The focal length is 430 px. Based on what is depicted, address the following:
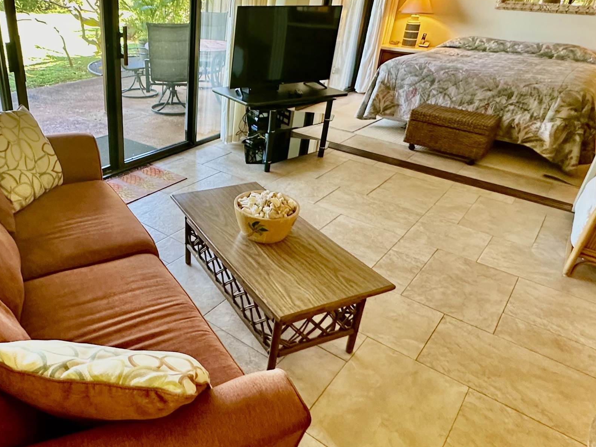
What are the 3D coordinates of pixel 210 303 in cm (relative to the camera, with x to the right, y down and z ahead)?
(-47, 41, 216)

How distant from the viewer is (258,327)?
1.93 metres

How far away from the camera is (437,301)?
2.52 meters

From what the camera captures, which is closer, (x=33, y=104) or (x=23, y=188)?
(x=23, y=188)

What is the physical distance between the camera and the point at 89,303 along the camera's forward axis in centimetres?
135

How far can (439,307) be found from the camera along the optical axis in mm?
2477

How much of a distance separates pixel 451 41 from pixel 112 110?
477 cm

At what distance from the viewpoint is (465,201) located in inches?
146

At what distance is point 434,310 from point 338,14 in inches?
107

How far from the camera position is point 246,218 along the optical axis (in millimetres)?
1818

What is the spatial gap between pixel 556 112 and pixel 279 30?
245 centimetres

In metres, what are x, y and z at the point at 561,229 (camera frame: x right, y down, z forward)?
(1.68, 0.03, 3.49)

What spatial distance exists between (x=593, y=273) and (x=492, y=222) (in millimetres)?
615

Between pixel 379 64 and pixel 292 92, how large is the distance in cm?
321

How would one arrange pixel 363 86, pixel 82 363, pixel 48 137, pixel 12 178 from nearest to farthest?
pixel 82 363 → pixel 12 178 → pixel 48 137 → pixel 363 86

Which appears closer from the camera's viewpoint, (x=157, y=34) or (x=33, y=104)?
(x=33, y=104)

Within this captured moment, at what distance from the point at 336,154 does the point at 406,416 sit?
285cm

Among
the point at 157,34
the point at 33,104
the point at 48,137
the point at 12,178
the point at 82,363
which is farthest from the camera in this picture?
the point at 157,34

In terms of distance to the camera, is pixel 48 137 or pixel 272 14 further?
pixel 272 14

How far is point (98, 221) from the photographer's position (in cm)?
177

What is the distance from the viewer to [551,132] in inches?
170

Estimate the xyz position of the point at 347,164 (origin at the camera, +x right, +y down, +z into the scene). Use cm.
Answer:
(37, -55, 410)

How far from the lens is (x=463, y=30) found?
643 cm
